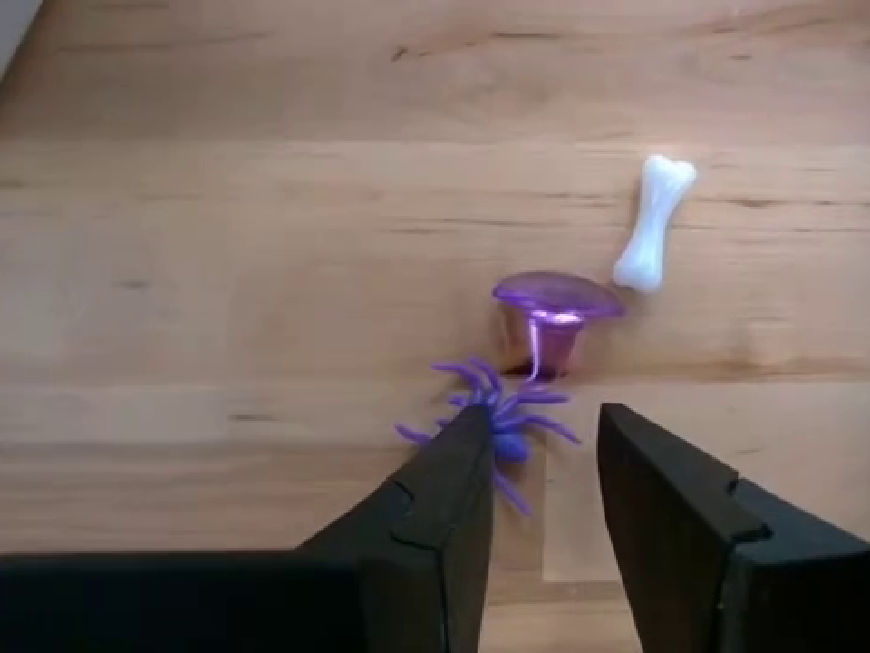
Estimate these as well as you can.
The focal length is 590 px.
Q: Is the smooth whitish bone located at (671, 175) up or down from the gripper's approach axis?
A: It's up in the gripper's frame.
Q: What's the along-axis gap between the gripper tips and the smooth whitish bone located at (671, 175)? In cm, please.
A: Around 1.4 centimetres forward.
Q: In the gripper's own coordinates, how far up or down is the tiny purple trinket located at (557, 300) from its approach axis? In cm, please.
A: Move 2.2 centimetres up.
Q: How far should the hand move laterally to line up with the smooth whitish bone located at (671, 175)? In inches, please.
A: Looks like 0.8 inches to the right.
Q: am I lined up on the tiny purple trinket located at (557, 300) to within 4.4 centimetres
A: yes
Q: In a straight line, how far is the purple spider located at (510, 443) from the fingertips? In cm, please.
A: 1.2 centimetres in a straight line.
